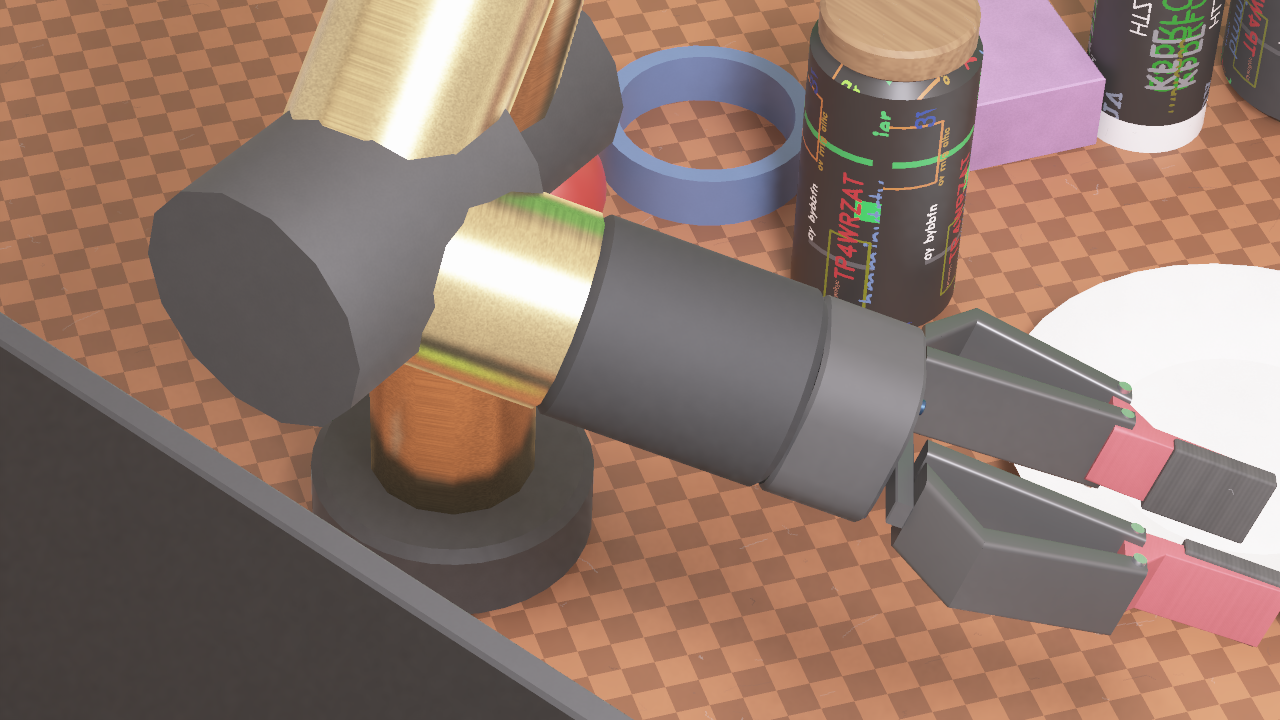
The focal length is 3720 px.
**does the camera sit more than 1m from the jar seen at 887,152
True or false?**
true

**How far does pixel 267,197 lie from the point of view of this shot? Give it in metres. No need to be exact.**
1.1m

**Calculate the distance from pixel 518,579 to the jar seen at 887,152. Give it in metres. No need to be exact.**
0.2m

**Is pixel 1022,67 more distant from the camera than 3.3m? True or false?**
false

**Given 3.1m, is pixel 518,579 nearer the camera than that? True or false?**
true

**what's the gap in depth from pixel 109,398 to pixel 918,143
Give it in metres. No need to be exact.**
0.6m

